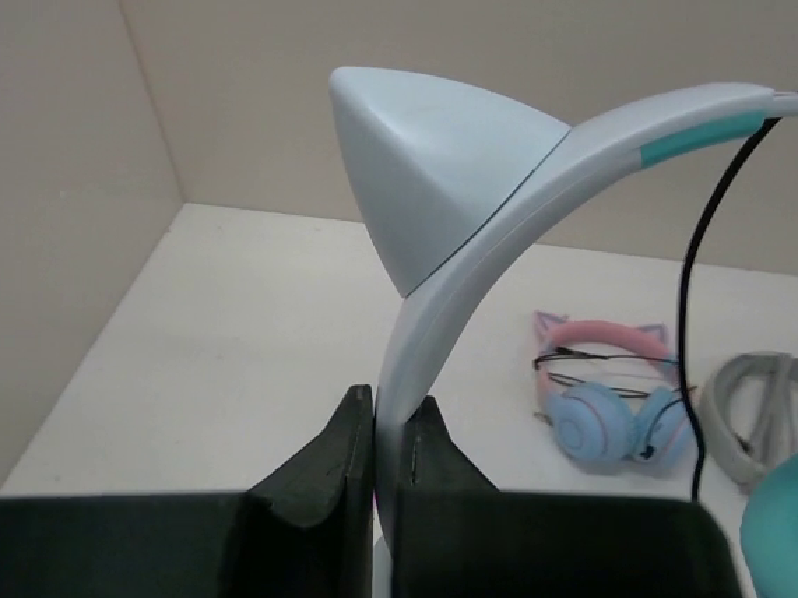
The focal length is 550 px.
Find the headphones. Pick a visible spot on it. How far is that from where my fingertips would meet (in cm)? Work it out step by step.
Where the fingertips would meet: pixel (395, 401), depth ~ 14.9 cm
Headphones: pixel (596, 426), depth ~ 53.8 cm
Ahead = object depth - fingertip depth = 53.8 - 14.9 = 38.9 cm
Right of the fingertips ~ 18.1 cm
Down from the fingertips ~ 6.8 cm
Total distance = sqrt(ahead**2 + right**2 + down**2) = sqrt(38.9**2 + 18.1**2 + 6.8**2) = 43.4 cm
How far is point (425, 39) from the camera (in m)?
0.611
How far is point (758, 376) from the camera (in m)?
0.649
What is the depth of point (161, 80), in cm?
68.3
